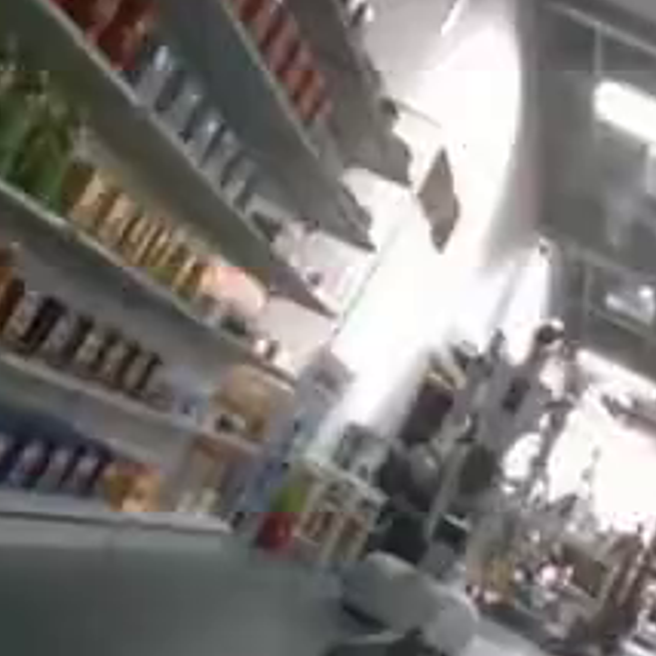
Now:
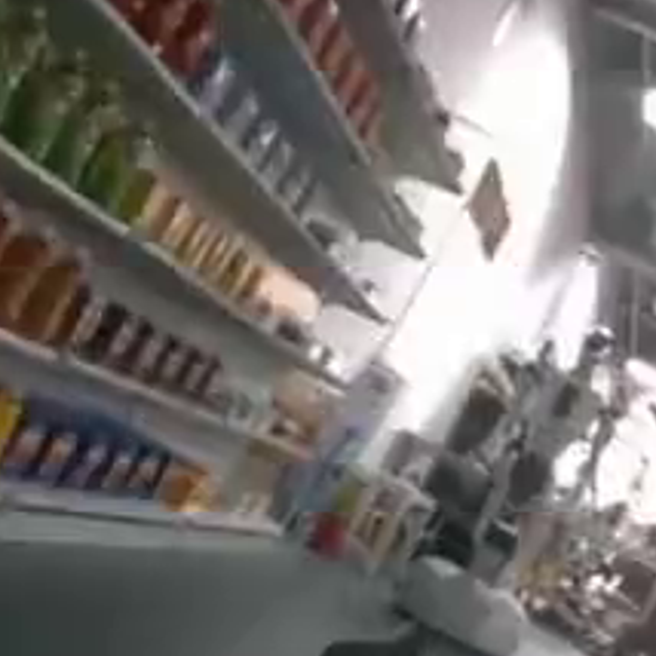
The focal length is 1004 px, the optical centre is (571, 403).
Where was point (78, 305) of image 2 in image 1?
[11, 299]
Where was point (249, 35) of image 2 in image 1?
[189, 22]
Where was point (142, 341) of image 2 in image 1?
[79, 336]
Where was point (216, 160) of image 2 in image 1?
[155, 150]
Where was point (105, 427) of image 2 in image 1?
[41, 425]
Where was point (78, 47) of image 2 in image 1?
[8, 33]
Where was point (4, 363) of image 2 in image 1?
out of view
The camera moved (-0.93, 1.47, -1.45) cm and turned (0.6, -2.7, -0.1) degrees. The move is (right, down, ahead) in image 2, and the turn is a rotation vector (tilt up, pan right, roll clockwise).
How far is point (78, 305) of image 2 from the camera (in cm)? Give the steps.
Match in image 1: (11, 299)
Lens distortion: too large to triangulate
Depth by eye ≈ 233.2 cm
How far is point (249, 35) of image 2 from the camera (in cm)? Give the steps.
Match in image 1: (189, 22)
Lens distortion: small
Corrected for the turn = (189, 22) rotated by (-0.6, 2.7, 0.1) degrees = (244, 40)
Disparity in x = 244 − 249 = -5 px, too small to triangulate
Depth by eye ≈ 256.4 cm
